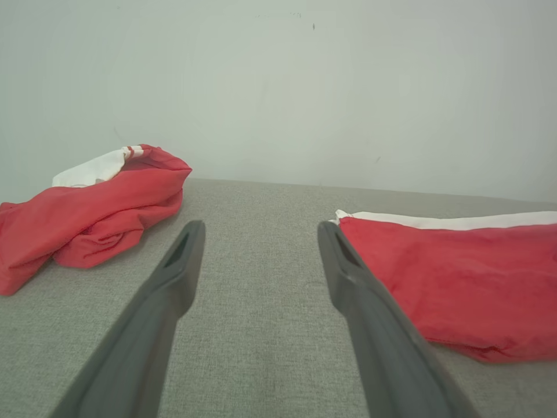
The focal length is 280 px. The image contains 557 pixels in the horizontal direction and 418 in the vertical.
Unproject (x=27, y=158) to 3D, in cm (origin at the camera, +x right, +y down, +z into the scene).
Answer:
(-59.2, -12.1, 58.8)

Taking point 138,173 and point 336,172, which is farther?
point 336,172

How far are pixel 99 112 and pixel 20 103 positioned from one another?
0.587 feet

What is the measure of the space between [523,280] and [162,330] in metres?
0.321

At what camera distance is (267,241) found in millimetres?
308

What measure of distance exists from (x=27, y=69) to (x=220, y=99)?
0.406 metres

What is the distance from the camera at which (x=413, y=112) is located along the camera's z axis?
610 millimetres

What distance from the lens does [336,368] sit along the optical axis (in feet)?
0.638

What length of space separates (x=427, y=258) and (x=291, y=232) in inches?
5.60

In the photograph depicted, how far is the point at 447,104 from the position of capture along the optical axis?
1.985 feet

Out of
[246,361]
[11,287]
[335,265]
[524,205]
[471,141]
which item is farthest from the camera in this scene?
[471,141]

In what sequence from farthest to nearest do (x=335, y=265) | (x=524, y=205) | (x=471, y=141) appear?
(x=471, y=141), (x=524, y=205), (x=335, y=265)

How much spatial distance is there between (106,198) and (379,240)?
0.277 meters

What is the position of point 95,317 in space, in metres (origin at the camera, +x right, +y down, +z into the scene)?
(-0.148, 0.088, 0.205)

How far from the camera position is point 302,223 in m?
0.348

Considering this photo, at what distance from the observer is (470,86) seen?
23.35 inches

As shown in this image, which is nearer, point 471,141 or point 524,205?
point 524,205

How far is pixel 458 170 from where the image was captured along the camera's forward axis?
67.1 centimetres

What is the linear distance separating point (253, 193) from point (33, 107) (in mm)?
548

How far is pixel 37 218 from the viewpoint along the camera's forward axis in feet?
0.843

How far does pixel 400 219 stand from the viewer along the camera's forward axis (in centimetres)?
33.9

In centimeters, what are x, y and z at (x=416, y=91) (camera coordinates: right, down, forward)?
(27.9, -23.8, 59.1)
